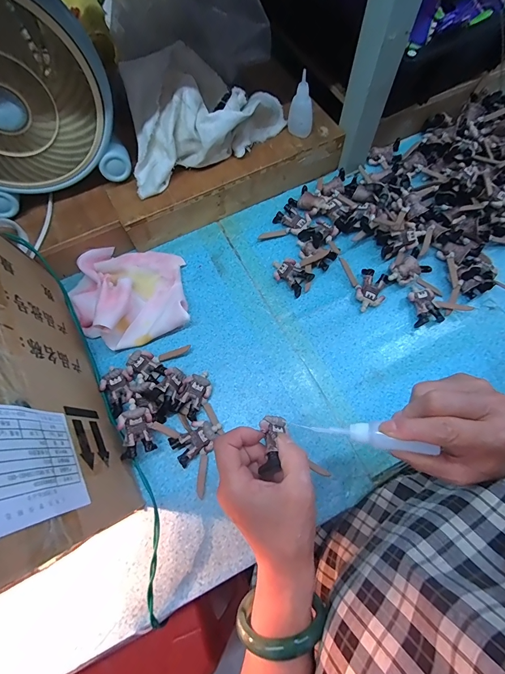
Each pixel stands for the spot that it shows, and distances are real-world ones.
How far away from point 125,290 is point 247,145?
265 mm

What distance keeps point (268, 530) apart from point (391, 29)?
50.7cm

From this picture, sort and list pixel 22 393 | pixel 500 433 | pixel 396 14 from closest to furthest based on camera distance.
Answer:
pixel 500 433 → pixel 22 393 → pixel 396 14

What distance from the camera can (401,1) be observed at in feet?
1.048

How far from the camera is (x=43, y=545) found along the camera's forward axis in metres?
0.197

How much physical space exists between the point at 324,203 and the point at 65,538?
468 mm

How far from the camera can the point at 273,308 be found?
17.29 inches

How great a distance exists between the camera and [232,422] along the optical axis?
39.0cm

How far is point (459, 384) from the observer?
25.1 cm

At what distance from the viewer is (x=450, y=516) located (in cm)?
24.6

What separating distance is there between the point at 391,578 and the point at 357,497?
129mm

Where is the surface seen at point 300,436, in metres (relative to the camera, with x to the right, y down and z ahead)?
(0.057, 0.118, 0.382)

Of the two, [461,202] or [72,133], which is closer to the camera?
[72,133]

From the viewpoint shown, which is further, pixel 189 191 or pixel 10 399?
pixel 189 191

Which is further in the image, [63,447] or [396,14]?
[396,14]

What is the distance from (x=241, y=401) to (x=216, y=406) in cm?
3.1

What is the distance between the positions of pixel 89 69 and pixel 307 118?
270 millimetres

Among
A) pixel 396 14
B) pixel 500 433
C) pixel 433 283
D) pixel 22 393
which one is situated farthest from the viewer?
pixel 433 283

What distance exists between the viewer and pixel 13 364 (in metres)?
0.254

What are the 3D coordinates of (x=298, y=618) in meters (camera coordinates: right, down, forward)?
(0.035, 0.213, 0.246)

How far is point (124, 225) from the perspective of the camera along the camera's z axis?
42.5cm

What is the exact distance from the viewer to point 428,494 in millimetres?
293

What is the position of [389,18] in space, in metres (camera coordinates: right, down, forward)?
(0.144, -0.335, 0.331)
